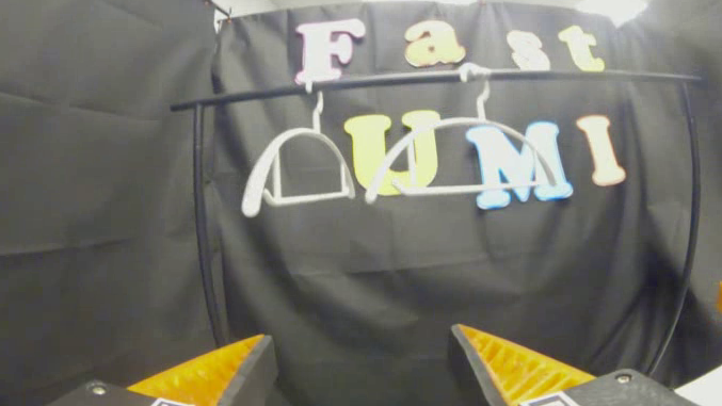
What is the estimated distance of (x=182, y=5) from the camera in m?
1.258

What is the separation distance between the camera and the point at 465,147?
4.243ft

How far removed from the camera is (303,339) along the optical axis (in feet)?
4.127

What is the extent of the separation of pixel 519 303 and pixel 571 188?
565 millimetres

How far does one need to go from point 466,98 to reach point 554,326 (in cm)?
118.2

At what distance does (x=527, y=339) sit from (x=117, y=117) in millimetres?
1872

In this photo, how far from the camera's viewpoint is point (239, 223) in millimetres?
1311

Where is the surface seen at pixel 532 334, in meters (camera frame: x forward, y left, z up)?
(1.219, -0.720, -0.651)

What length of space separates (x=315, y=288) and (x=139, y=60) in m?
1.245

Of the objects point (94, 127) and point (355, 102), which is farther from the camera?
point (355, 102)

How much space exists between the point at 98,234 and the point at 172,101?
0.725 meters

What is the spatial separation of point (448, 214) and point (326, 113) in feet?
2.225

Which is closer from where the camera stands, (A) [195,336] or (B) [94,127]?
(B) [94,127]

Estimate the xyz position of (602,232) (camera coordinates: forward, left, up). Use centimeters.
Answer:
(119.8, -103.0, -18.1)

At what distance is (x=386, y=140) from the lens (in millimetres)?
1343

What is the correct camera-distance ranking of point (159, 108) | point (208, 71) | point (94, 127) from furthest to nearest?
point (208, 71) > point (159, 108) > point (94, 127)

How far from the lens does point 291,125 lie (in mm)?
1376

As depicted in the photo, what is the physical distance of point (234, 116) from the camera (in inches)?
53.70

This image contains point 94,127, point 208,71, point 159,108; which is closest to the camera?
point 94,127

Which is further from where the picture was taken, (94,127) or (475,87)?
(475,87)

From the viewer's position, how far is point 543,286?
1210 millimetres

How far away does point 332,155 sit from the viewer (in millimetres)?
1352

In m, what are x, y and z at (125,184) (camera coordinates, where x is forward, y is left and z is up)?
(0.994, 0.827, 0.046)
